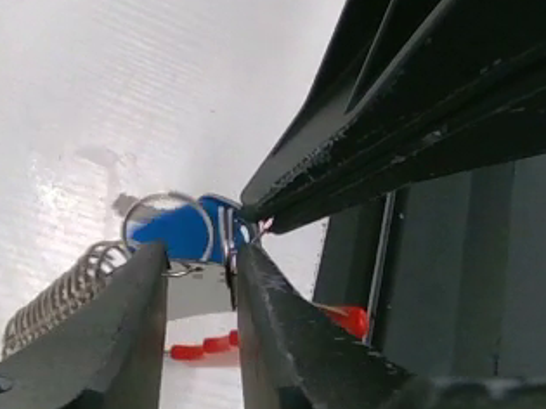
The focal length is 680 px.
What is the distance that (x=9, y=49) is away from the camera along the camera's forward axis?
31.1cm

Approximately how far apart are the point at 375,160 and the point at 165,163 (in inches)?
7.65

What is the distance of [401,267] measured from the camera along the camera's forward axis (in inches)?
13.73

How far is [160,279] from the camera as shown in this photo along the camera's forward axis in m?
0.138

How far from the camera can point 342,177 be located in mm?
147

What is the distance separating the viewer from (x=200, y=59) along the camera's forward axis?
34.6cm

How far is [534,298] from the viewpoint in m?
0.368

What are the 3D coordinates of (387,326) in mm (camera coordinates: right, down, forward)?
(54, 58, 336)

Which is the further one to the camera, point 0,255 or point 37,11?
point 37,11

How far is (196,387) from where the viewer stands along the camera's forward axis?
0.294 meters

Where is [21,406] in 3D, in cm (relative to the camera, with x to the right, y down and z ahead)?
(-2.3, 1.9, 6.2)

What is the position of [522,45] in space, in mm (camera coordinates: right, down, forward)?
(40, -26, 114)

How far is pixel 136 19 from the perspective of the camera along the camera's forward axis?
1.117 ft

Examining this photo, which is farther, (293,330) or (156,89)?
(156,89)

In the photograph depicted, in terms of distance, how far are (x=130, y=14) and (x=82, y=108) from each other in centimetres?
6.0

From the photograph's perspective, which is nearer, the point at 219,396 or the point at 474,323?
the point at 219,396

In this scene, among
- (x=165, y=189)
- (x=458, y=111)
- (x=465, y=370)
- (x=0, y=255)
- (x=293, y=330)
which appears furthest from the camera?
(x=465, y=370)

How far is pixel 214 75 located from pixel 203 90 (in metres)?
0.011

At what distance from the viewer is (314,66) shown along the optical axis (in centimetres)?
37.1

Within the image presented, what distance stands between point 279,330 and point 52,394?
0.036 meters

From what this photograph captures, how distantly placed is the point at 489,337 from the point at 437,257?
46 millimetres

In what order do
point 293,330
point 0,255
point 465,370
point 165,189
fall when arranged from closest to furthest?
point 293,330, point 0,255, point 165,189, point 465,370

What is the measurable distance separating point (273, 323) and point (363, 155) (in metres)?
0.053
